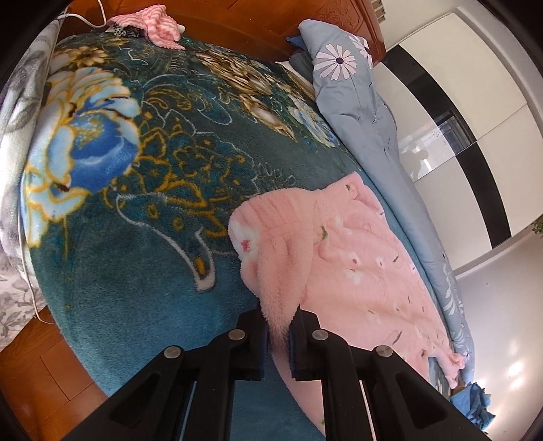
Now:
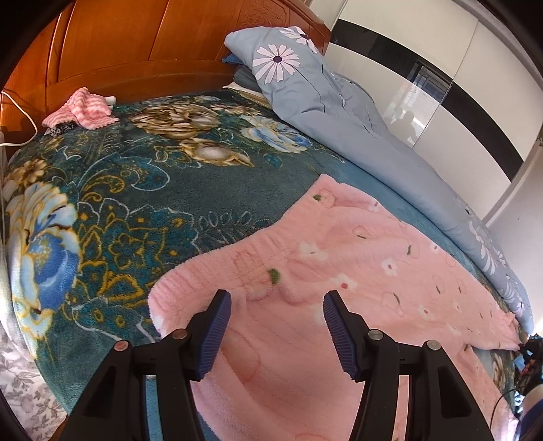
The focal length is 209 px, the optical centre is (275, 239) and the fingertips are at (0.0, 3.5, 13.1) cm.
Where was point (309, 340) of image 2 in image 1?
[334, 291]
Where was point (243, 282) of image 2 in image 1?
[313, 228]
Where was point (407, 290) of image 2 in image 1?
[389, 286]
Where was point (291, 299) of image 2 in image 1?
[323, 254]
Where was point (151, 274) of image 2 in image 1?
[215, 192]
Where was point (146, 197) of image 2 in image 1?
[211, 126]
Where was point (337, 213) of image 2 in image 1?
[358, 206]
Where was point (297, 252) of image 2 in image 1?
[333, 221]
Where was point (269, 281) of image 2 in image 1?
[321, 235]
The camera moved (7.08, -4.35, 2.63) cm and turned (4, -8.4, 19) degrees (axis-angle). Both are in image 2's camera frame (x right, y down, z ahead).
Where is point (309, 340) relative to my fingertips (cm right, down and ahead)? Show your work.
In image 1: (334, 291)
Lens distortion: small
With the camera's turn undone = (334, 291) rotated by (-4, 8.4, -19) degrees = (387, 281)
Parallax in x = 387 - 309 = 78 px
Pixels from centre = 387 - 275 = 112 px
Depth = (focal length · move right - pixels from centre · move ahead) / parallax = (209 · 7.08 - 112 · 2.63) / 78 = (1479.72 - 294.56) / 78 = 1185.16 / 78 = 15.2 cm
Right of the camera ≈ 2.7 cm
Down from the camera ≈ 8.2 cm
From the fingertips = (right, down, depth) - fingertips = (2.7, 8.2, 15.2) - (0.0, 3.5, 13.1) = (2.7, 4.7, 2.1) cm
Between the fingers? no
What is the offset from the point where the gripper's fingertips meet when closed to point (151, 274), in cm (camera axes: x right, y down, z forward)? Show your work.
In image 1: (215, 192)
Lens distortion: too large to triangulate
Depth ≈ 15.2 cm
Right of the camera ≈ -10.4 cm
Down from the camera ≈ 3.0 cm
From the fingertips = (right, down, depth) - fingertips = (-10.4, 3.0, 15.2) - (0.0, 3.5, 13.1) = (-10.4, -0.5, 2.1) cm
Between the fingers? no
